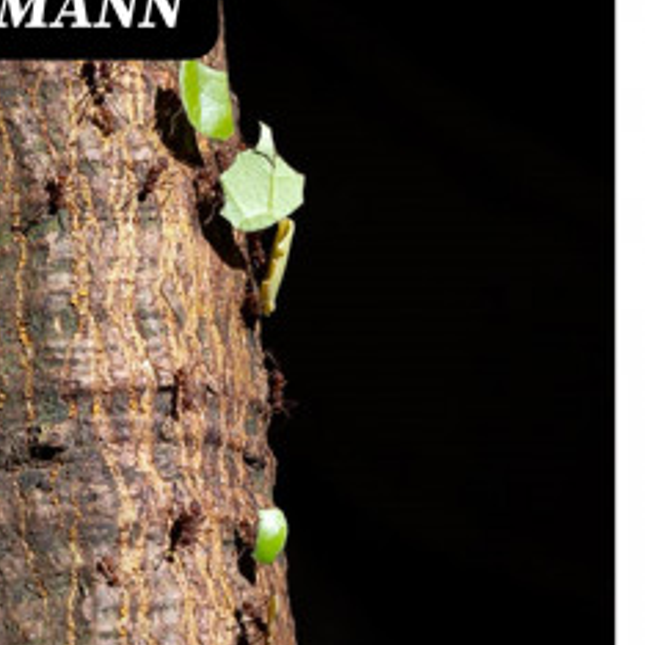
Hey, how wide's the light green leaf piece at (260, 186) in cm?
1.2
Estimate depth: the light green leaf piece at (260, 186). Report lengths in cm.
25.1
